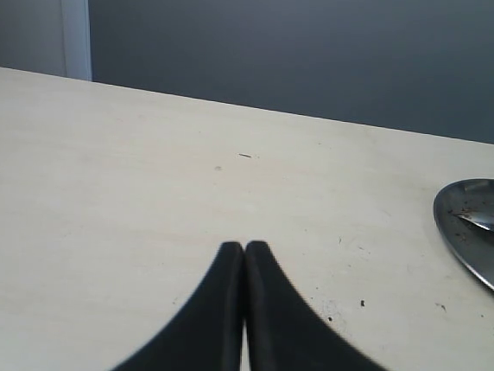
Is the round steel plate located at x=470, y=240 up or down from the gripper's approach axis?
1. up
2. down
2. down
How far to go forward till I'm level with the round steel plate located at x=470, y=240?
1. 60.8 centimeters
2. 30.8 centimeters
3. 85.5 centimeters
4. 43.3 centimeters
2. 30.8 centimeters
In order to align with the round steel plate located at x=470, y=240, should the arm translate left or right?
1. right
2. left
1. right
